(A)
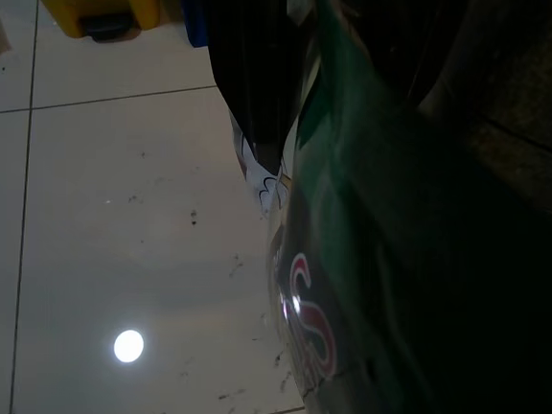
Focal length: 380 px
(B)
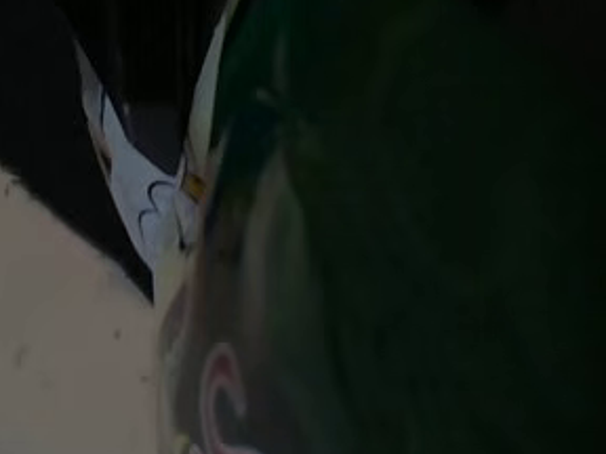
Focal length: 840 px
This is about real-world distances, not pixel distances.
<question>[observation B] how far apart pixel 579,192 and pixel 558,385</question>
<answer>Roughly 1.5 cm.</answer>
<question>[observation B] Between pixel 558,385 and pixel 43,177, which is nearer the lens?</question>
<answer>Pixel 558,385, it seems.</answer>
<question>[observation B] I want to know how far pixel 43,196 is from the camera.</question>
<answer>51.7 cm or so.</answer>
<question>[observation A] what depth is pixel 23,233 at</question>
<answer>I'd say 52.7 cm.</answer>
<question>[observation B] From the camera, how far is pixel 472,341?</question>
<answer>Its depth is about 6.6 cm.</answer>
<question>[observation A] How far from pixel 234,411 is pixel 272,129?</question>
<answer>My estimate is 44.7 cm.</answer>
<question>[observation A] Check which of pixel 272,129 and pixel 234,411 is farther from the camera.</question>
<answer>pixel 234,411</answer>
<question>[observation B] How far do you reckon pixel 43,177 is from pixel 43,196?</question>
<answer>Roughly 1.3 cm in a straight line.</answer>
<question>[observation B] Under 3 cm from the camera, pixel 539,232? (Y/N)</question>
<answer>N</answer>
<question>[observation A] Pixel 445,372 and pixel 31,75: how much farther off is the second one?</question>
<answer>54.5 cm more distance.</answer>
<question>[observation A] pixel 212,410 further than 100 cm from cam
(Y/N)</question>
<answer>N</answer>
